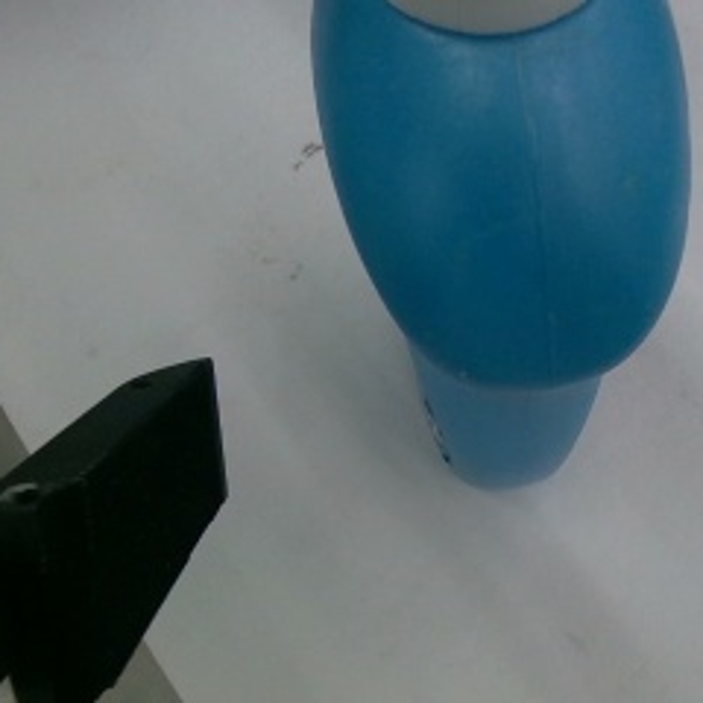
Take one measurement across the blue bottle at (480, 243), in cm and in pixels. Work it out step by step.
True size ≈ 4.5 cm
Opposite edges: (355, 243), (681, 243)
Size in pixels = 681 - 355 = 326 px
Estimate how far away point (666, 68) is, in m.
0.08
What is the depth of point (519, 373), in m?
0.09
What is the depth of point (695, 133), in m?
0.27
